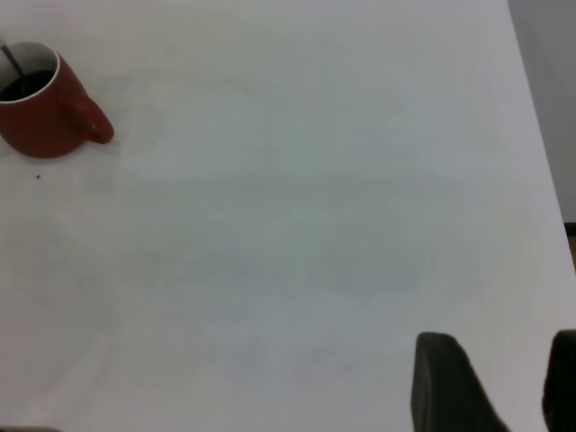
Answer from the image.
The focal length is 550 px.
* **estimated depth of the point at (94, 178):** 0.568 meters.
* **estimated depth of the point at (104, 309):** 0.498 meters.
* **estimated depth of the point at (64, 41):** 0.666 meters.
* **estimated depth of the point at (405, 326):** 0.487 meters.
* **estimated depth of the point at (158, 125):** 0.601 meters.
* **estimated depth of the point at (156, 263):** 0.520 meters.
